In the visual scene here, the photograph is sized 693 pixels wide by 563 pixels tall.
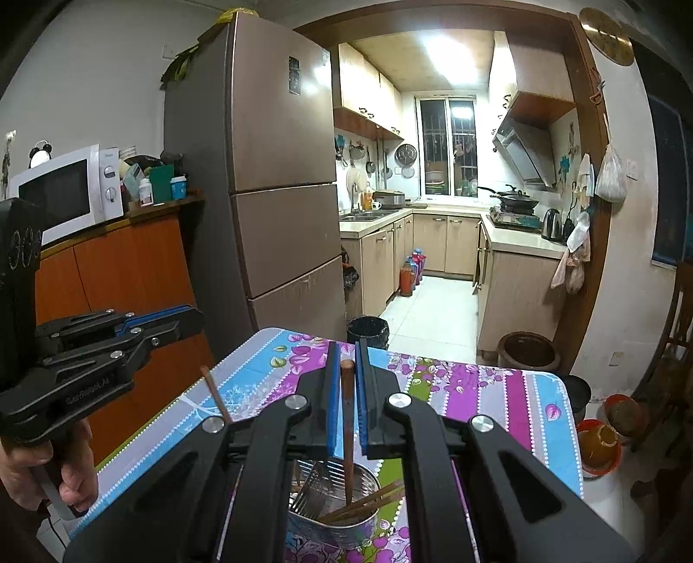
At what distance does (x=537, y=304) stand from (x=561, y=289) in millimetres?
183

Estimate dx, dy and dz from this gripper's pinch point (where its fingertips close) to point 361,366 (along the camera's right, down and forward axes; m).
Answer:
(0.004, -0.005, -0.028)

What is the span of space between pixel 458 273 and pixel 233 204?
2.690 metres

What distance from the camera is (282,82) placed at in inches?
28.92

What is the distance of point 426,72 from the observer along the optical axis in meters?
2.029

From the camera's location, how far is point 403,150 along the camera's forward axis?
299.1cm

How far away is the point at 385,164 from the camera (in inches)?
123.83

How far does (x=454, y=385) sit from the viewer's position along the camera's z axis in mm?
472

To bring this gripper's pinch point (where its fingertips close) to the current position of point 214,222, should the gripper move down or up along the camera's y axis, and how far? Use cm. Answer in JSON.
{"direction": "up", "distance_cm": 25.7}

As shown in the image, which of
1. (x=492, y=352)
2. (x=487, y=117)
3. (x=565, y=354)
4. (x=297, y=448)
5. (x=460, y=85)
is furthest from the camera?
(x=487, y=117)

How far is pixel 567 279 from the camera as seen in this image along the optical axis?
1.004 metres

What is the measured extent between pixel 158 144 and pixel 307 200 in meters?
0.825

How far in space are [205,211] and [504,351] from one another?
1520 millimetres

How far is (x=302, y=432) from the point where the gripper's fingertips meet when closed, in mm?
61

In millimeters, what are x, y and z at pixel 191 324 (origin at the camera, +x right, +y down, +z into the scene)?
(-102, 25, 150)

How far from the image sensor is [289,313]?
101.4 centimetres

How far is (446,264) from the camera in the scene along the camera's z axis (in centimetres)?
291.7

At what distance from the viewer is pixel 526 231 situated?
1592 millimetres

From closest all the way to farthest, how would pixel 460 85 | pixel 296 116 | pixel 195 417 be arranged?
pixel 195 417
pixel 296 116
pixel 460 85

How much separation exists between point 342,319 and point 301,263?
48.6cm

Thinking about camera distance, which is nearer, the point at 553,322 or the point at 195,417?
the point at 195,417

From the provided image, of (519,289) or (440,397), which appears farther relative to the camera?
(519,289)

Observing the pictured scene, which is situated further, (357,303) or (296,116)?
(357,303)

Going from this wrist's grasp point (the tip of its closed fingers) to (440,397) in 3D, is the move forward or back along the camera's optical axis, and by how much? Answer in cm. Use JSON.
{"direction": "forward", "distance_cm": 31.9}

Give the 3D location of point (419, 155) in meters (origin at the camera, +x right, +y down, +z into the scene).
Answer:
(0.917, -1.667, 3.017)

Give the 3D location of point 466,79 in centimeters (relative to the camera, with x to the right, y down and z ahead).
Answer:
(129.5, -225.8, 202.2)

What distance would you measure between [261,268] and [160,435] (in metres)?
0.619
